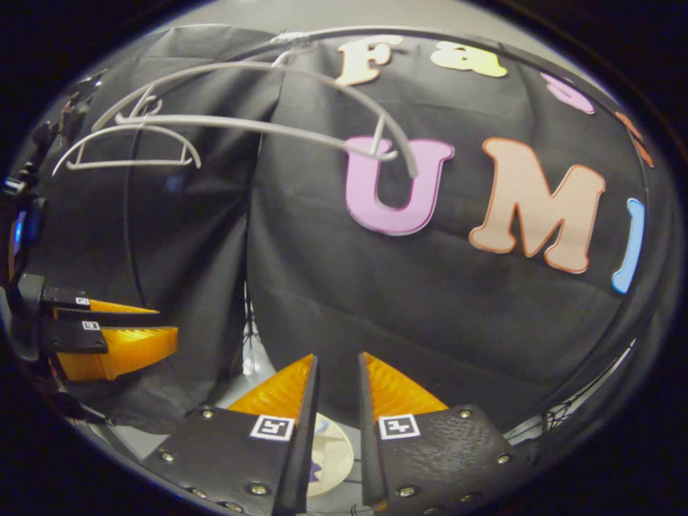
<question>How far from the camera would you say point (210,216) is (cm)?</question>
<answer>66.2 centimetres</answer>
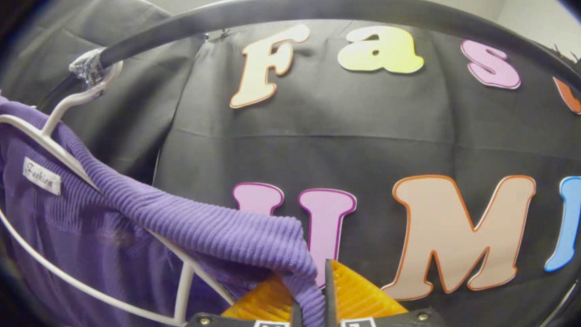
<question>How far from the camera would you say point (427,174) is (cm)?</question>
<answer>32.5 centimetres</answer>
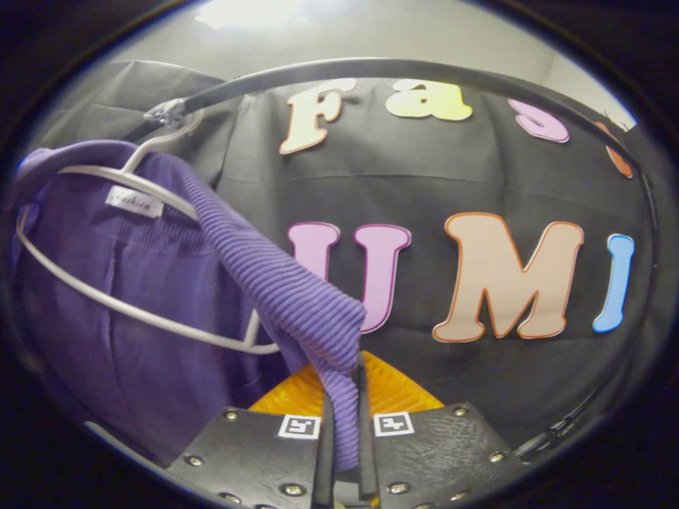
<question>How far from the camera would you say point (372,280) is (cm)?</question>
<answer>47.0 centimetres</answer>
